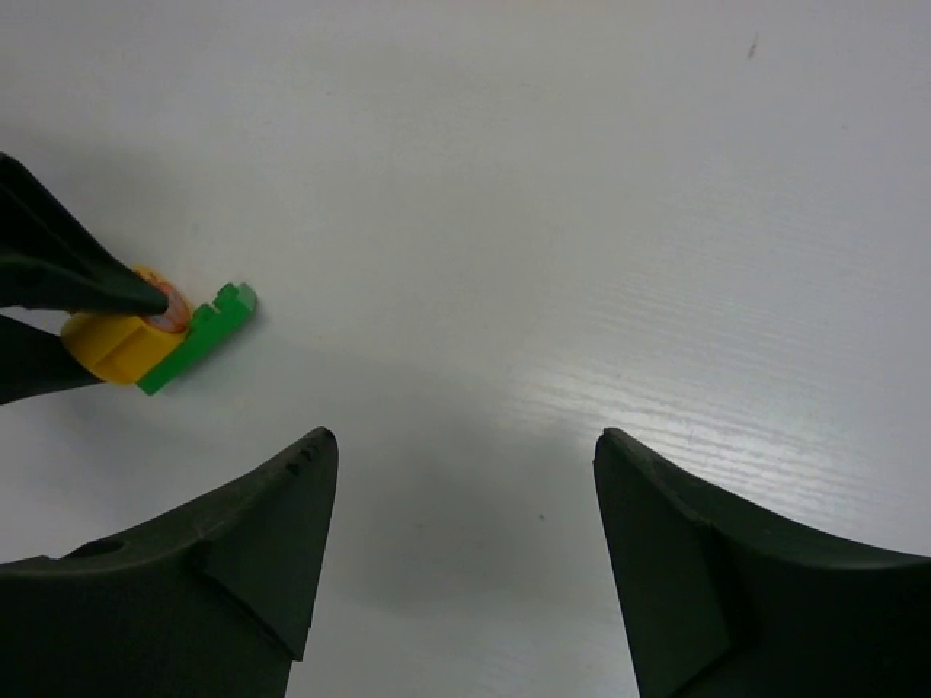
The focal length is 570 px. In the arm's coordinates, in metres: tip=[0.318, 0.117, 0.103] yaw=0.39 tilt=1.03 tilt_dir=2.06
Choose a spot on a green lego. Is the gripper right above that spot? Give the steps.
Green lego: at (214, 320)
Where the gripper would land: (507, 449)
Error right in the image ≈ -0.134 m
Error up in the image ≈ 0.061 m
Image right, in the arm's axes = (cos(yaw), sin(yaw)) = (cos(0.39), sin(0.39)) = (0.925, 0.380)
Image up, in the arm's axes = (-sin(yaw), cos(yaw)) = (-0.380, 0.925)
Move = error right × image right + error up × image up = -0.134 × (0.925, 0.380) + 0.061 × (-0.380, 0.925) = (-0.147, 0.006) m
New position = tip + move = (0.318, 0.117) + (-0.147, 0.006) = (0.171, 0.123) m
Distance to move = √((-0.147)² + 0.006²) = 0.147 m
Lined up (within 0.02 m)? 0.147 ≥ 0.02, so no
